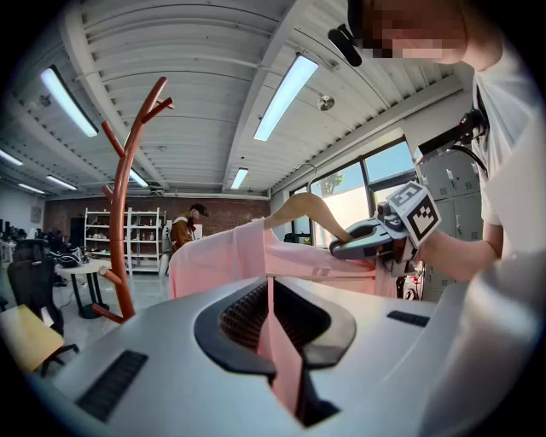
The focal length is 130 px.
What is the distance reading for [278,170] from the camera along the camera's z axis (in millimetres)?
3543

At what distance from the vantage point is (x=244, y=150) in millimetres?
2479

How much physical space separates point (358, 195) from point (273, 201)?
9.488 feet

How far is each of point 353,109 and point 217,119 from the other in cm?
205.5

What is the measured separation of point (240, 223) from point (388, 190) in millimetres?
4371

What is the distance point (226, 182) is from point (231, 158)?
4.312 feet

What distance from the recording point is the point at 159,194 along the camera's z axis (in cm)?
341.4

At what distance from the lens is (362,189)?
2.35 m

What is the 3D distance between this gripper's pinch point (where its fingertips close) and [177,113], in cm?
231.4

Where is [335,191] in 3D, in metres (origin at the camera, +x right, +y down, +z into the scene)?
(1.562, -0.634, 2.984)

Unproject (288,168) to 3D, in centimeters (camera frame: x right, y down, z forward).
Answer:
(45.0, -136.5, 347.3)

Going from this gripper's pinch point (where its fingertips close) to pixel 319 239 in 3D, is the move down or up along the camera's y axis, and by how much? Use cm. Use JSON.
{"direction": "down", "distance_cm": 56.2}

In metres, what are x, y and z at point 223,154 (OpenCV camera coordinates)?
(-1.070, -1.344, 2.523)

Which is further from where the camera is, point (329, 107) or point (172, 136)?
point (172, 136)

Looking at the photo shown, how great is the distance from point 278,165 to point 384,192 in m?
2.49

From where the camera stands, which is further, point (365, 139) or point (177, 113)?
point (365, 139)

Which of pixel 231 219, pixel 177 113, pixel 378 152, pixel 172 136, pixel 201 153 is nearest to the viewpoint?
pixel 177 113

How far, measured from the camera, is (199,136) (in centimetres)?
183.3

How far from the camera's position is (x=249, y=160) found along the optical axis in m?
2.91

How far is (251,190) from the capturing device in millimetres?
4488

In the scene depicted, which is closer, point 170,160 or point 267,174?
point 170,160

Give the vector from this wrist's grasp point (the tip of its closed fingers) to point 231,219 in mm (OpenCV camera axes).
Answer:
(-1490, 43, 4409)

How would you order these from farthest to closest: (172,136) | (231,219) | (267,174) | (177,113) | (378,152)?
(231,219), (267,174), (378,152), (172,136), (177,113)

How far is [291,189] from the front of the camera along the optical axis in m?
4.04

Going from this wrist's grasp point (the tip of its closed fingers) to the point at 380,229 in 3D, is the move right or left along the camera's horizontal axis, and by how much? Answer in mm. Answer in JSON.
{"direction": "right", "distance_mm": 168}

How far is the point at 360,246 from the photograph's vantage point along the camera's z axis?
17.2 cm

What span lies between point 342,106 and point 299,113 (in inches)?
25.49
